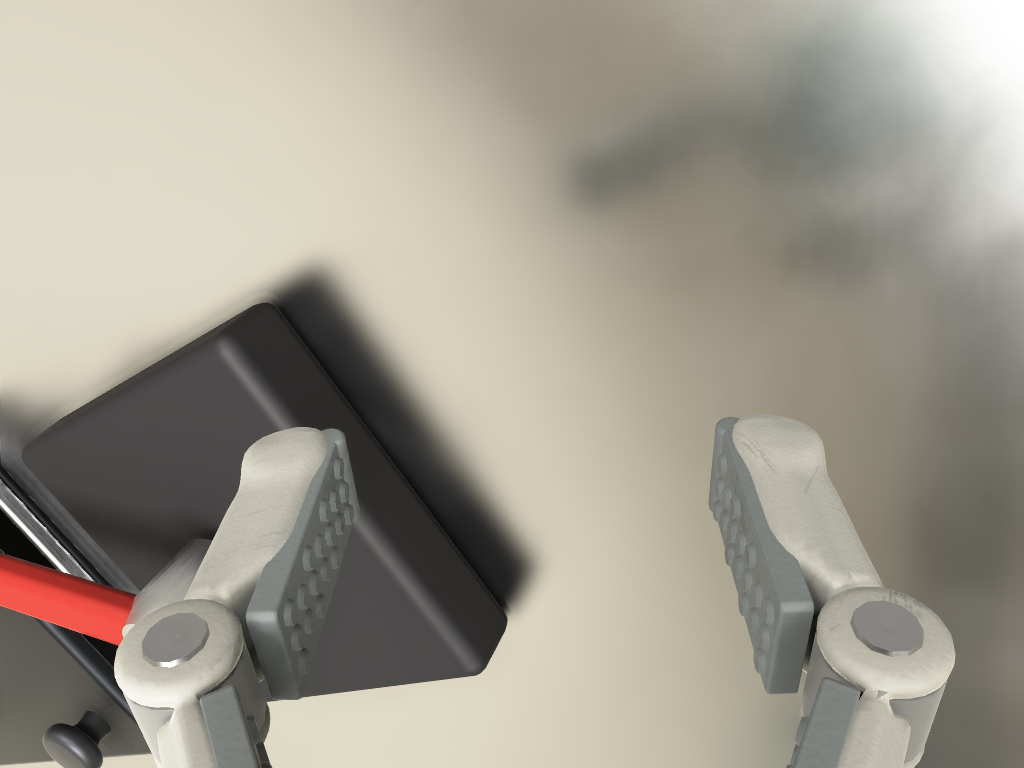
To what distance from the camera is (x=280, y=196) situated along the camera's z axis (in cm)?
17.6

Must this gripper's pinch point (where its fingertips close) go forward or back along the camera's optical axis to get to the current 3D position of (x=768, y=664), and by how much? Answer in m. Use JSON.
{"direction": "back", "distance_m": 0.021}

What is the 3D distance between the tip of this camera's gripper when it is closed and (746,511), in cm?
2.9

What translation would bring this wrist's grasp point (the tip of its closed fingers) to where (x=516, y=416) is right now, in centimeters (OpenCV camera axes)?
(-0.2, -0.8, 6.4)

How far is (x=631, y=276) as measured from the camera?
155 millimetres

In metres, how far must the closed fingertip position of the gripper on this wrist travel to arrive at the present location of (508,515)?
0.083

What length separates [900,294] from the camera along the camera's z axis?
5.42 inches

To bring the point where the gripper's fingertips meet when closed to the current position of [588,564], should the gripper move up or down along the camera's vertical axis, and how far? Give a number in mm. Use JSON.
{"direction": "down", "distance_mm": 26}

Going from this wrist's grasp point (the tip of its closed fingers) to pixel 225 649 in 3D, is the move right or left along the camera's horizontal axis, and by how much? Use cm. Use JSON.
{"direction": "left", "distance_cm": 3.2}

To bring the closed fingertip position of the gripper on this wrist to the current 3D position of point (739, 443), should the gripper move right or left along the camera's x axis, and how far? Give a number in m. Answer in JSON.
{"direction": "right", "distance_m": 0.027}

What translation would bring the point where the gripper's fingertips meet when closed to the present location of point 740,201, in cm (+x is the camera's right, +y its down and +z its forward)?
(3.4, -4.4, 2.0)

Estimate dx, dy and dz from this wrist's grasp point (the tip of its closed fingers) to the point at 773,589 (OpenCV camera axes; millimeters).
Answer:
(26, 7, -25)

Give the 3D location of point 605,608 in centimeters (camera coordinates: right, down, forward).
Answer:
(2.2, 5.3, 20.5)

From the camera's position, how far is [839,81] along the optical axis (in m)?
0.124

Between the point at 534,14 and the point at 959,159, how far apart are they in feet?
0.217

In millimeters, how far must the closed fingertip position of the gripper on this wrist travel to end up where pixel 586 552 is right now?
83

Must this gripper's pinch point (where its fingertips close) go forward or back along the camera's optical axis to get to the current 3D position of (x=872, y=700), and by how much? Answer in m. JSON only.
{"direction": "back", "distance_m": 0.037}

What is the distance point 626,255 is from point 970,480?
2.78 inches

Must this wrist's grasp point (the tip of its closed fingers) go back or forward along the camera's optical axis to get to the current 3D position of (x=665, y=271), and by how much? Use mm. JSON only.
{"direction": "forward", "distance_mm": 32}

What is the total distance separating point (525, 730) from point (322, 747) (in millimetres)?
92
